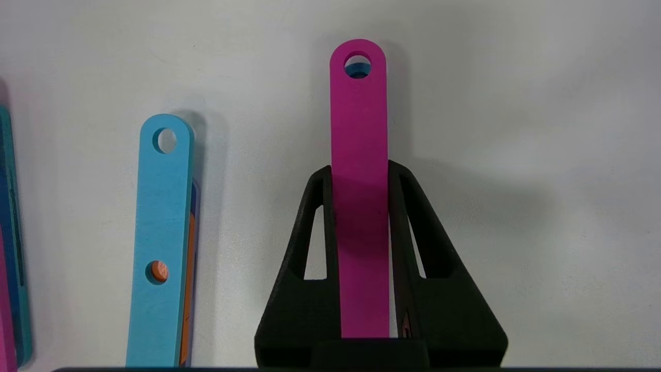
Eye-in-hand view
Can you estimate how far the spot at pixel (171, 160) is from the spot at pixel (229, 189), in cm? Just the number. 2.4
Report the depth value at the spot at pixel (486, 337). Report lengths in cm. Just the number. 7.0
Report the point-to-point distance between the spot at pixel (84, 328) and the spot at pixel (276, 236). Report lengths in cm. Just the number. 9.5
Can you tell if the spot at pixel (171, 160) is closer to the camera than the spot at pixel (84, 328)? Yes
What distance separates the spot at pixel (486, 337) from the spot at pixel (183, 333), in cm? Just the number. 11.2
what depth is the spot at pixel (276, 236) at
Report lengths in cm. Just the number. 13.2
